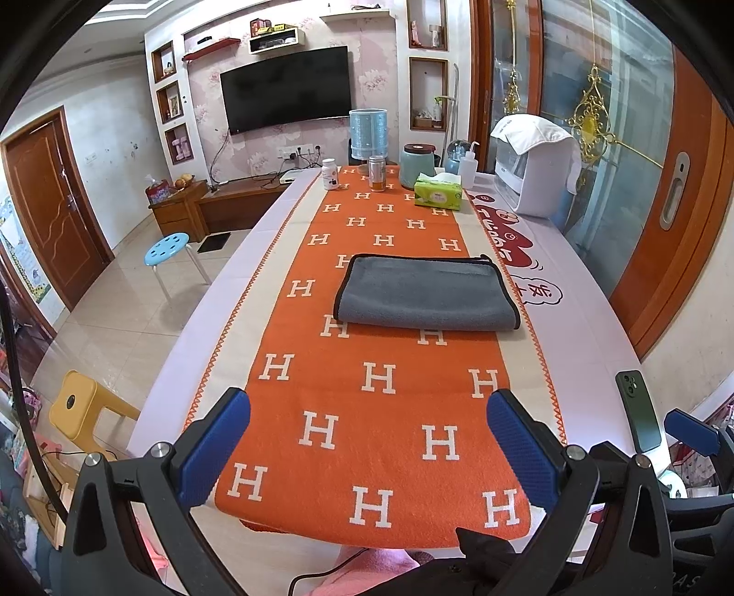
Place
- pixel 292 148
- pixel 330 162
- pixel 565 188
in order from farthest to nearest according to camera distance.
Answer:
pixel 292 148 → pixel 330 162 → pixel 565 188

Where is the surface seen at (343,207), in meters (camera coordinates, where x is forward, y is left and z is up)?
(0.762, 0.062, 0.294)

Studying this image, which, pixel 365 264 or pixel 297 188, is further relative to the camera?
pixel 297 188

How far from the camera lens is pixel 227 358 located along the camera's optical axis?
40.8 cm

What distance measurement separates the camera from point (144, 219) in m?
2.722

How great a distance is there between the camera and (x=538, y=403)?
0.325 meters

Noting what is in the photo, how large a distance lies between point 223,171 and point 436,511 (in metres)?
2.929

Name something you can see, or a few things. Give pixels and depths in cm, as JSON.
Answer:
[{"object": "green tissue box", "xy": [438, 195], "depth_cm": 71.0}, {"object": "white appliance", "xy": [534, 170], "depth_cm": 59.8}, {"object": "orange H-pattern runner", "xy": [381, 412], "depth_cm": 34.0}]

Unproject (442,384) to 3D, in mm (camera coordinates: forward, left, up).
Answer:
(363, -105, -99)

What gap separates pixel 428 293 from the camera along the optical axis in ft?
1.557

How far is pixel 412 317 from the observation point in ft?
1.394

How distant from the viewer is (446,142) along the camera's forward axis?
1.864 meters

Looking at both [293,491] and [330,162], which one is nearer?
[293,491]

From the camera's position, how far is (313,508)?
0.254 metres

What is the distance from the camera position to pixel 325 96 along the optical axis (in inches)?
68.34

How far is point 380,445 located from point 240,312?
1.111 ft

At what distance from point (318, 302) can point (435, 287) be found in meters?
0.206

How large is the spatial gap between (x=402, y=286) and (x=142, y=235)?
141.52 inches
